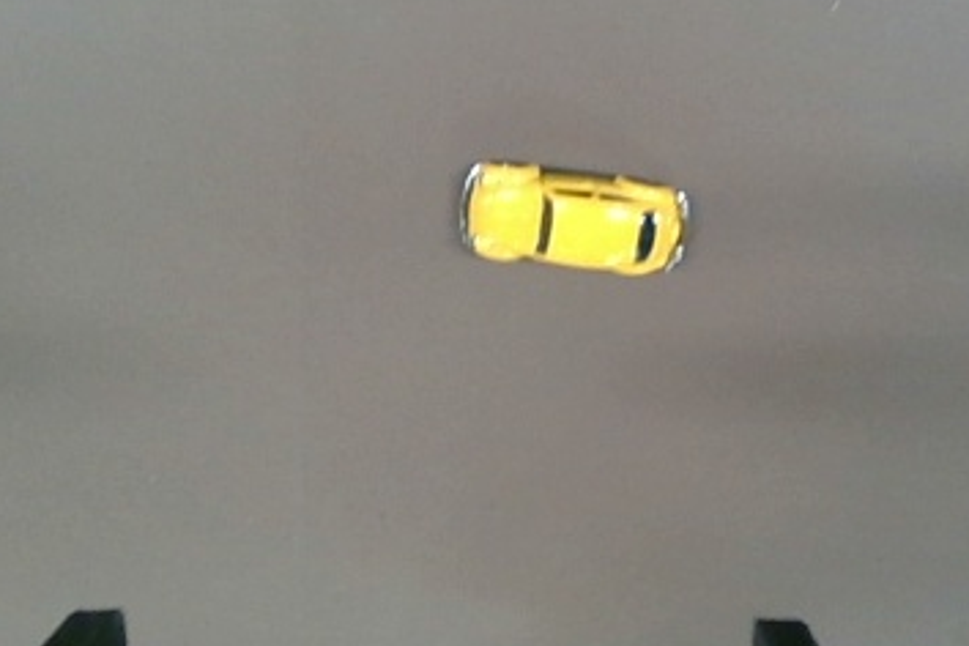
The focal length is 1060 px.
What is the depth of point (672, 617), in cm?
60.8
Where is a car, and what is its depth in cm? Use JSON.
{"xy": [573, 217], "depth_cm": 50.7}
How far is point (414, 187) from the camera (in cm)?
54.2
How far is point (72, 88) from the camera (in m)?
0.528
